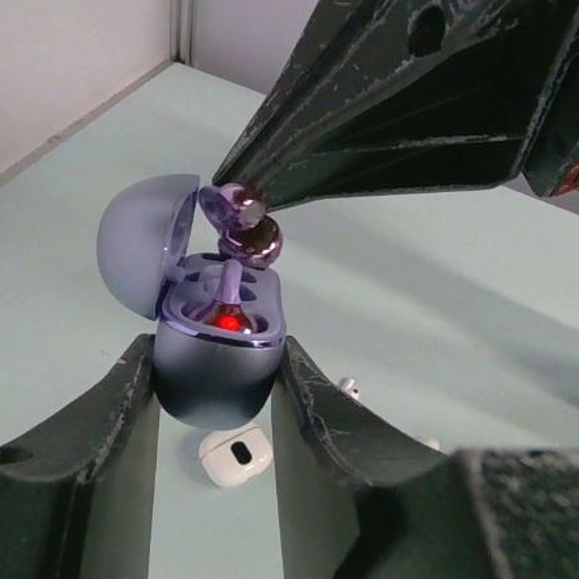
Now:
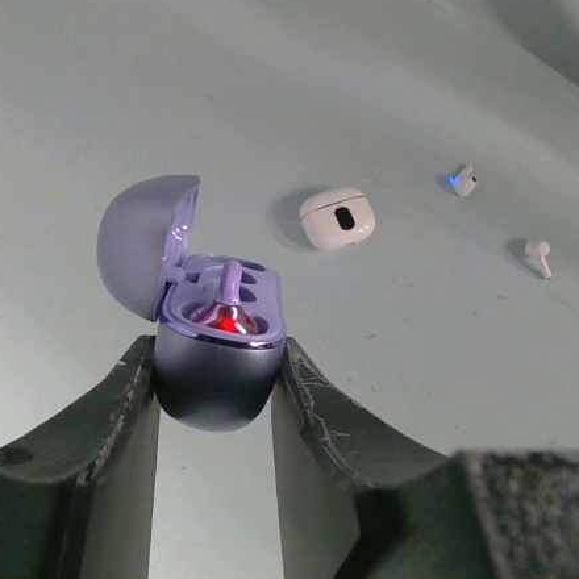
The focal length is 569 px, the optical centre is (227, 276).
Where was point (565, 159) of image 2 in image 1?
[431, 356]
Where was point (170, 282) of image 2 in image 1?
moved
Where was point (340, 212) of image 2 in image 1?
[236, 447]
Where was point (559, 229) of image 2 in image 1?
[442, 423]
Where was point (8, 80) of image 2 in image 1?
out of view
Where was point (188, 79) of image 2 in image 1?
[81, 337]
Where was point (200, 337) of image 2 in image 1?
moved
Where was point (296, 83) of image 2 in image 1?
hidden
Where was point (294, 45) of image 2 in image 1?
hidden
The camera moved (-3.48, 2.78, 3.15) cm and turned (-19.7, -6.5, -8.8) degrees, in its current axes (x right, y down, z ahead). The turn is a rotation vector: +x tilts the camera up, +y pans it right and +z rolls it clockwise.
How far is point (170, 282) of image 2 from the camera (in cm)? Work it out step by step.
Match in image 1: it moved, so can't triangulate
Depth by eye ≈ 11.8 cm
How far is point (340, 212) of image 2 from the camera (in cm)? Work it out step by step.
Match in image 1: (236, 447)
Lens distortion: small
Corrected for the turn = (236, 447) rotated by (19.7, 6.5, 8.8) degrees = (289, 252)
Disparity in x = 289 - 340 = -51 px
Pixels from centre = 289 - 227 = 62 px
Depth = (focal length × move right - pixels from centre × move ahead) / disparity = (569 × (-3.48) - 62 × 3.15) / (-51) = (-1980.12 - 195.3) / (-51) = -2175.42 / (-51) = 42.7 cm
